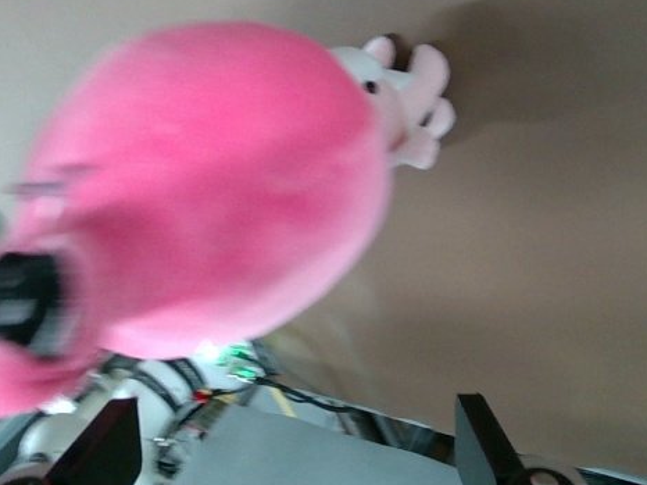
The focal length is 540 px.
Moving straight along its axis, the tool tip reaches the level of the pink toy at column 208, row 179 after 8 centimetres.
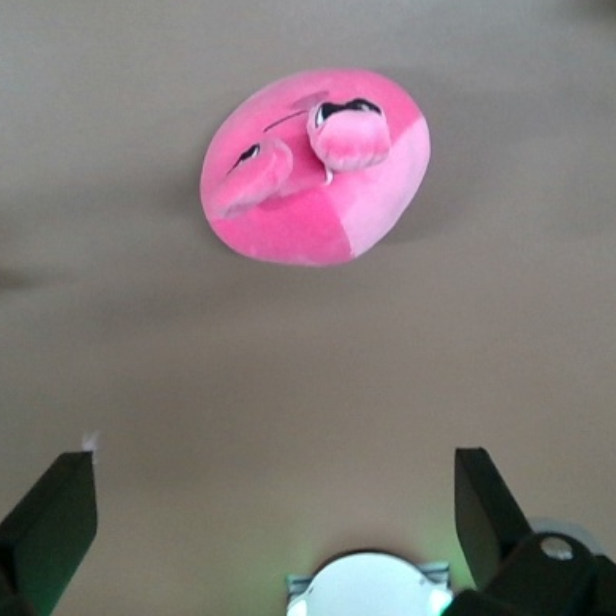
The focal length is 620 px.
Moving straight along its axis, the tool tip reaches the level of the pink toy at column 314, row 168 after 25 centimetres.
